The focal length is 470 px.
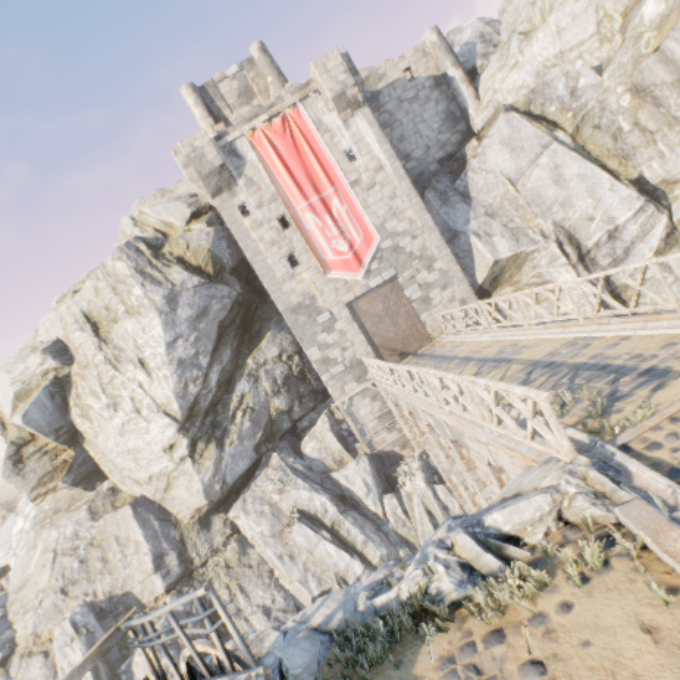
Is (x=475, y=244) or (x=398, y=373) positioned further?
(x=475, y=244)

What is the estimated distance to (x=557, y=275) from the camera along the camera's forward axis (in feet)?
76.6

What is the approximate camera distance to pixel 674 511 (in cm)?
464

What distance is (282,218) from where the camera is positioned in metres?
25.4

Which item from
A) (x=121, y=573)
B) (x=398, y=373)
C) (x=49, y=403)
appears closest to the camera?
(x=398, y=373)

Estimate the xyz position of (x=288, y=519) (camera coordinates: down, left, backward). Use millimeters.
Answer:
(8830, 2553, -22359)

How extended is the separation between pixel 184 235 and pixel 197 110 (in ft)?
26.5

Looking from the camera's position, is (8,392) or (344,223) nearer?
(344,223)

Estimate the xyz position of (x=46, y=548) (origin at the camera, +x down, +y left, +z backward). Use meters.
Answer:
(11.31, 15.92, -24.21)

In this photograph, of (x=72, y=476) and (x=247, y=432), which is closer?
(x=247, y=432)

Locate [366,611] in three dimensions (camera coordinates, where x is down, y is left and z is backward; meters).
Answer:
(3.47, -0.33, -5.74)

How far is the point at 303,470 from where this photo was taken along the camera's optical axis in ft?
77.0

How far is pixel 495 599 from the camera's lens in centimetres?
481

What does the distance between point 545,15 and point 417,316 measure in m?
16.6

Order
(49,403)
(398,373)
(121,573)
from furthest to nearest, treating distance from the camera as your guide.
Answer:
(49,403), (121,573), (398,373)

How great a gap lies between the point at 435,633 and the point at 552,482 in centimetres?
237

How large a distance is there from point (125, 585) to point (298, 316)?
51.6 ft

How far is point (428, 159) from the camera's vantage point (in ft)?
90.9

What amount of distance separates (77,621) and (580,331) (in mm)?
23423

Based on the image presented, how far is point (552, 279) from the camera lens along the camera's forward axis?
23.5 metres

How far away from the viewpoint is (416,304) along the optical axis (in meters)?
24.5

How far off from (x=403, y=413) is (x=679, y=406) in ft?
58.2

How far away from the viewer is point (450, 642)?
4.58 metres
